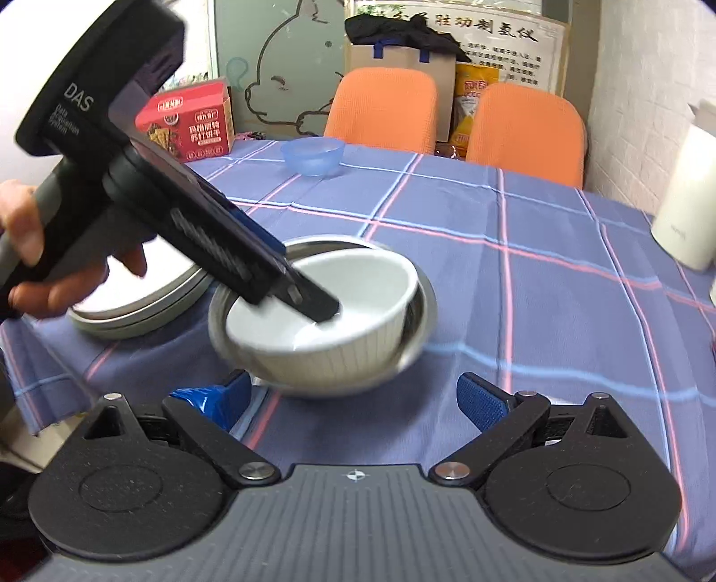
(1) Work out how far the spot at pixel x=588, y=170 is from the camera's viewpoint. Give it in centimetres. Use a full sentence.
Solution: The spot at pixel x=588, y=170 is at a depth of 103.3 centimeters.
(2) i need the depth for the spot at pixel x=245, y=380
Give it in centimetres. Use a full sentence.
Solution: The z-distance from the camera to the spot at pixel x=245, y=380 is 12.6 centimeters.
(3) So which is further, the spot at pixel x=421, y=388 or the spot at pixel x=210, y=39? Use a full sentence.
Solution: Of the spot at pixel x=421, y=388 and the spot at pixel x=210, y=39, the more remote from the camera is the spot at pixel x=210, y=39.
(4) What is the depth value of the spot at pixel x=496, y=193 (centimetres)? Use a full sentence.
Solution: The spot at pixel x=496, y=193 sits 46.5 centimeters from the camera.
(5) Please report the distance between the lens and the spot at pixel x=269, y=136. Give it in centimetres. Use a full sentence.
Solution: The spot at pixel x=269, y=136 sits 169.4 centimeters from the camera.
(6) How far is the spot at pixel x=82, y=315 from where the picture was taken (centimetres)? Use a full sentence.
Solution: Relative to the camera, the spot at pixel x=82, y=315 sits at a depth of 22.0 centimeters.
